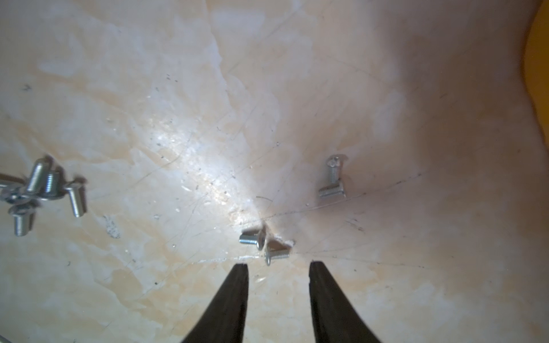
wrist camera: gripper needs up or down to point at the short screw at (332, 189)?
up
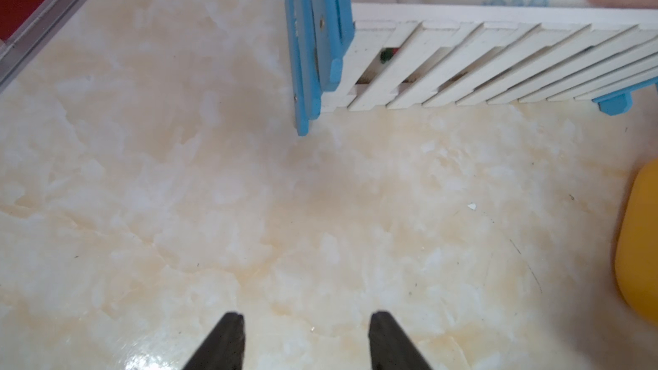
wrist camera: gripper needs up or down to point at the crib?
up
